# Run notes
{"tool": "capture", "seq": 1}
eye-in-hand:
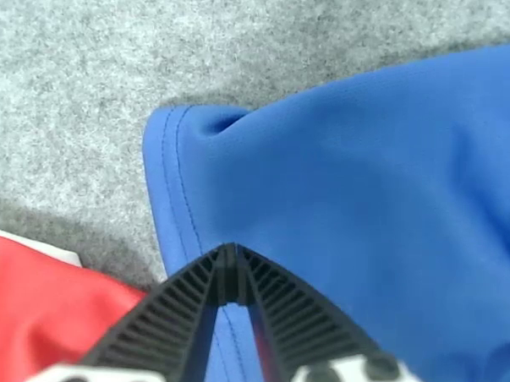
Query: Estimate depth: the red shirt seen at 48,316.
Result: About 13.7 cm.
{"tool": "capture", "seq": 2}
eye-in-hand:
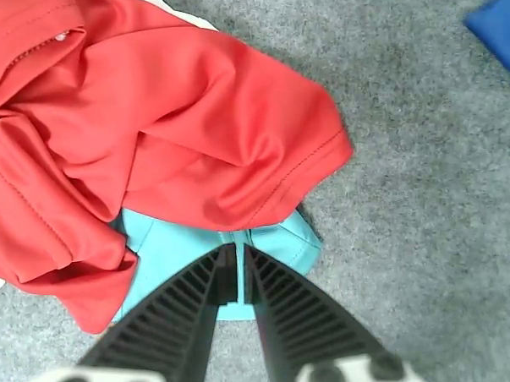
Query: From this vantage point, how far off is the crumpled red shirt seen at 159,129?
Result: About 19.0 cm.
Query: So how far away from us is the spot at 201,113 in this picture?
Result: About 19.8 cm.
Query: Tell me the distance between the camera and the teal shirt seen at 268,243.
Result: About 24.4 cm.
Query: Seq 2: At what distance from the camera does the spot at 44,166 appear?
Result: About 18.2 cm.
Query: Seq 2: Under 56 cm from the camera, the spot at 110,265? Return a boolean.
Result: True
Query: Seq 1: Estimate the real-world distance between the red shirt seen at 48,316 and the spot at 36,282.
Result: About 1.3 cm.
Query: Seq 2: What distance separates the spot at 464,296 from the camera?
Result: About 25.1 cm.
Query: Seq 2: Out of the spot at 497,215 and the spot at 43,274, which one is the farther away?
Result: The spot at 497,215.
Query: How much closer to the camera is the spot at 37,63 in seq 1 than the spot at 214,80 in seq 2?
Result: 4.6 cm.
